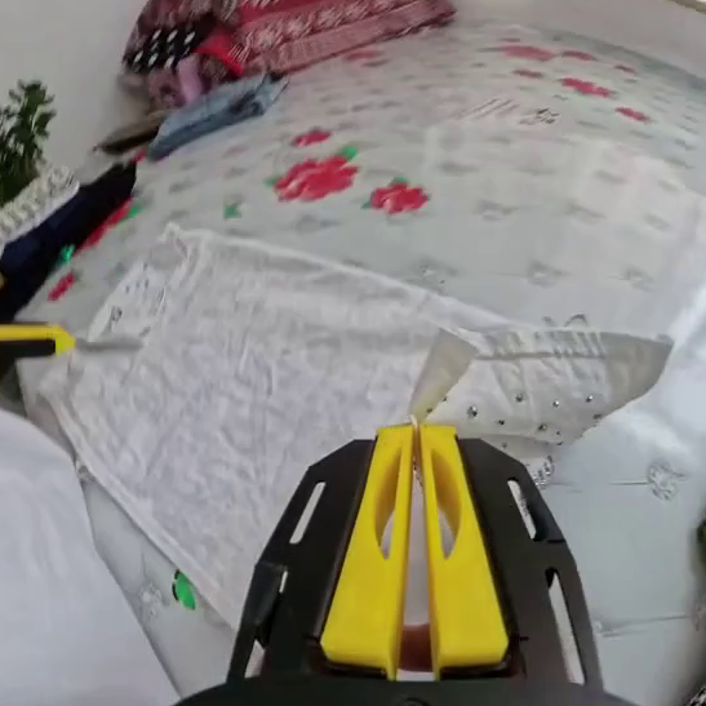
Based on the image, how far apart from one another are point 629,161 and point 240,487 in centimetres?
89.8

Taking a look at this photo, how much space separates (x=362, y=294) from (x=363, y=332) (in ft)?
0.202

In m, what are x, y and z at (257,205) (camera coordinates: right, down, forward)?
(-0.182, -0.282, 0.667)

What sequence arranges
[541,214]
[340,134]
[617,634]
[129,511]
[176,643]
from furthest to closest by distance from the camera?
[340,134], [541,214], [129,511], [176,643], [617,634]

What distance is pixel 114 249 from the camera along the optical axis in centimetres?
75.2

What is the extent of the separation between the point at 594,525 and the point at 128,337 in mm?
675

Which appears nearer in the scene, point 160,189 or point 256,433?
point 256,433

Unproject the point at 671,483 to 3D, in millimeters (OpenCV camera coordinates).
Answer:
(313, 111, 251)

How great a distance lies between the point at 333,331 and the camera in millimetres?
427

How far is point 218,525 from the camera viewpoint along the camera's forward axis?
327 millimetres

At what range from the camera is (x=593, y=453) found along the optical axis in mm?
288

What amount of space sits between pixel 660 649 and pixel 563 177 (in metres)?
0.705

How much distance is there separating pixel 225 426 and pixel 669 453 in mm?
480

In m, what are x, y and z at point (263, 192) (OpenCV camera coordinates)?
(-0.178, -0.320, 0.694)

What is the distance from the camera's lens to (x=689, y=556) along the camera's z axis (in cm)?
20.6

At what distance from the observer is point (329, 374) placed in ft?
1.293

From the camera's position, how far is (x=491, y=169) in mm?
596

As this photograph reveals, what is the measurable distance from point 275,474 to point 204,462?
0.298 feet

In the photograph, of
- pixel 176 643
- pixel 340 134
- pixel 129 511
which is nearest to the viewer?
pixel 176 643

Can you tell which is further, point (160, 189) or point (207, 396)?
point (160, 189)

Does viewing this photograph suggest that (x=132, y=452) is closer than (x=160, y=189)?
Yes

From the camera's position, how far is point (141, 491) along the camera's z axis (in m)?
0.370

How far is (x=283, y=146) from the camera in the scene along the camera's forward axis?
819mm
